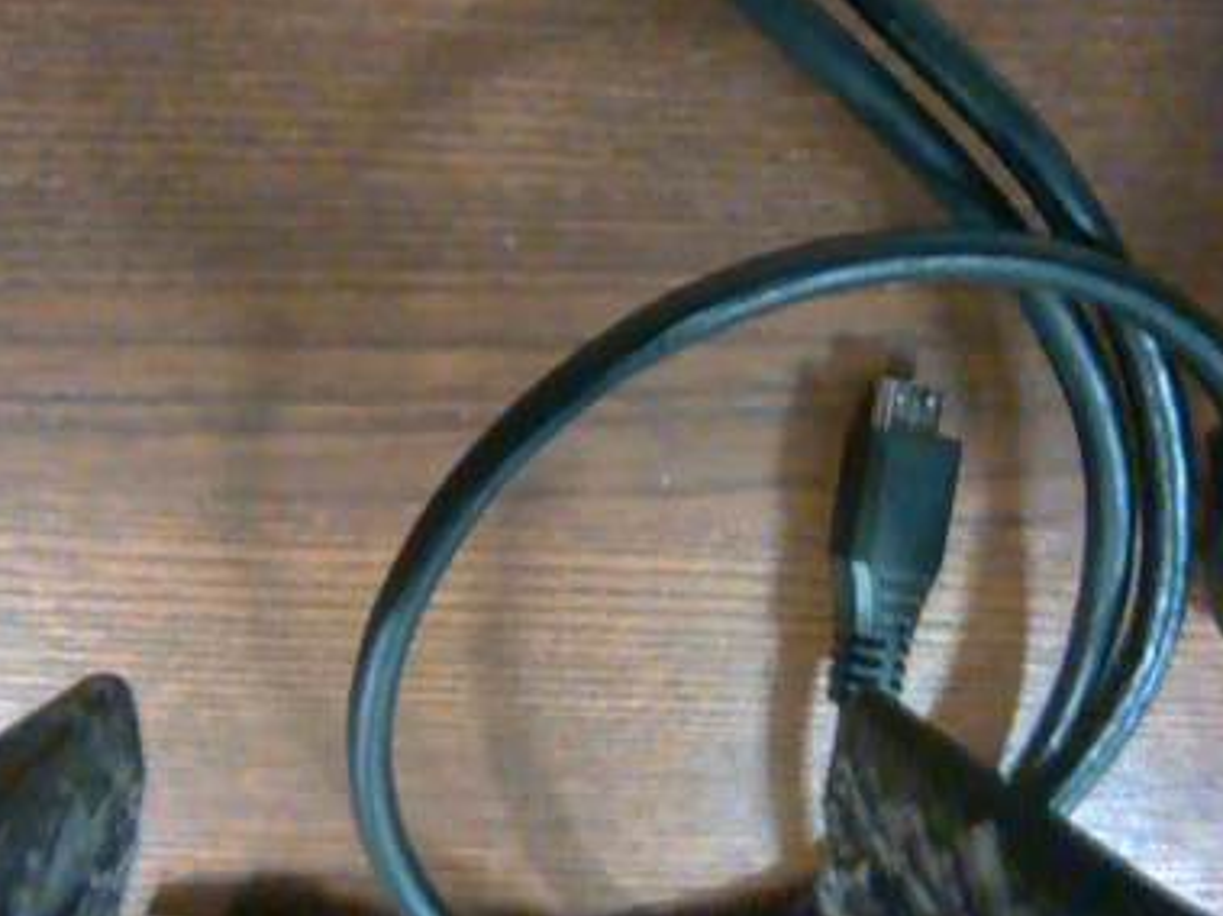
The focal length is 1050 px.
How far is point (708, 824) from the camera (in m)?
0.15
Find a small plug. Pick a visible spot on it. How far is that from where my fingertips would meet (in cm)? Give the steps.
Where the fingertips would meet: pixel (496, 741), depth ≈ 9.5 cm
Small plug: pixel (901, 462), depth ≈ 13.7 cm
Ahead = object depth - fingertip depth = 13.7 - 9.5 = 4.2 cm
Right of the fingertips ≈ 5.3 cm
Down from the fingertips ≈ -2.2 cm
Distance = sqrt(ahead^2 + right^2 + down^2) = sqrt(4.2^2 + 5.3^2 + (-2.2)^2) = 7.1 cm
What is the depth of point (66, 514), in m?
0.14
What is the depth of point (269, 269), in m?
0.14
